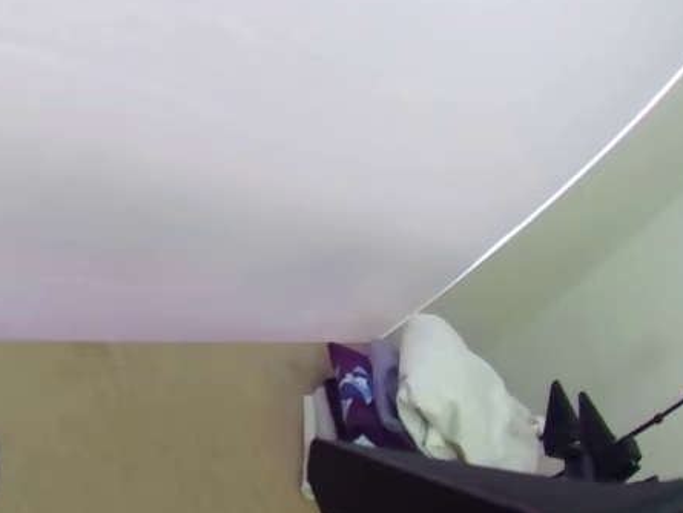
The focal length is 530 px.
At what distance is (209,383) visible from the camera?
0.607 m

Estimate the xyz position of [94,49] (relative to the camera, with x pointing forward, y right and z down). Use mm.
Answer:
(394, -196, -184)

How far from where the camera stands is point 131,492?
44.1cm

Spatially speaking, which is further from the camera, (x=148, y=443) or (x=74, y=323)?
(x=74, y=323)

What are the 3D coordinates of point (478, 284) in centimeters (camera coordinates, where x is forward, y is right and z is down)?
(152.8, 40.8, 7.2)

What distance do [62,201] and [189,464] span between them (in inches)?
12.42

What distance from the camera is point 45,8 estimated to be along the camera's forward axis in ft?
1.111

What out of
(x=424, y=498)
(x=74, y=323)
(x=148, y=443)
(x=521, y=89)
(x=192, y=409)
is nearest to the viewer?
(x=424, y=498)

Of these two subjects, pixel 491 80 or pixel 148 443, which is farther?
pixel 491 80

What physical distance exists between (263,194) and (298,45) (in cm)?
21.6

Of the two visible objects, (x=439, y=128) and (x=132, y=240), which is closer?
(x=132, y=240)

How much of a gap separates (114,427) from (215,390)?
6.09 inches

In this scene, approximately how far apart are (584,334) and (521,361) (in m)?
0.295

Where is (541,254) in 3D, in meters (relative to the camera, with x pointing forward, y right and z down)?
(1.510, 0.606, -0.021)

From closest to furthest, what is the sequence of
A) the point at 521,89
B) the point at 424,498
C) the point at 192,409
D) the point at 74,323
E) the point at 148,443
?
the point at 424,498 < the point at 148,443 < the point at 192,409 < the point at 74,323 < the point at 521,89

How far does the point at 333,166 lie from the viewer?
2.281ft

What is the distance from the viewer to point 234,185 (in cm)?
62.6

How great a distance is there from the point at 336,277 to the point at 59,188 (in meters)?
0.537

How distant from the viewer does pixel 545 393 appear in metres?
2.019

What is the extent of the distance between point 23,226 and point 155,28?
26.5 cm

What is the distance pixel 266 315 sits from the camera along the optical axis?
3.028 feet

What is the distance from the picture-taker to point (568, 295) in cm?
199.5

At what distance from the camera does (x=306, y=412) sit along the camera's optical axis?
69.8 cm
